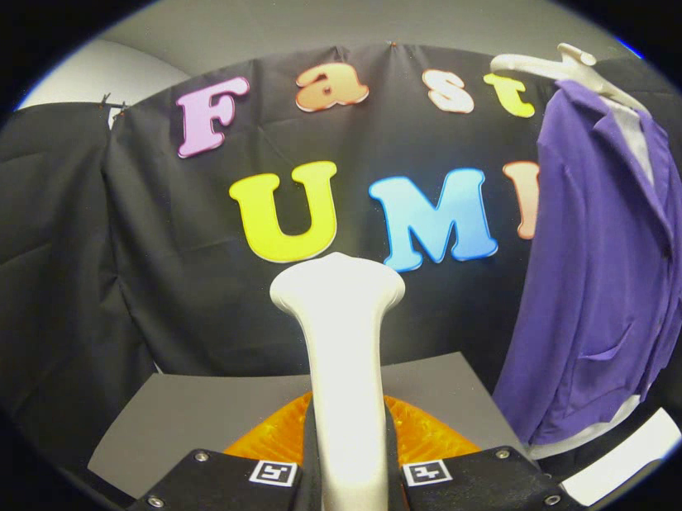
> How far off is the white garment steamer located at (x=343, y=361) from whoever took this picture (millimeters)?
I'd estimate 117 mm.
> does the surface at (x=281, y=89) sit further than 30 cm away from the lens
Yes.
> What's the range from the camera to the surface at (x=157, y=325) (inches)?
About 27 in from the camera.
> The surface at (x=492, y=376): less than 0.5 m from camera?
No.
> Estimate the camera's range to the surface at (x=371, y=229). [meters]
The depth is 0.77 m.
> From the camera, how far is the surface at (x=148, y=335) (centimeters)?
Estimated at 67 cm.
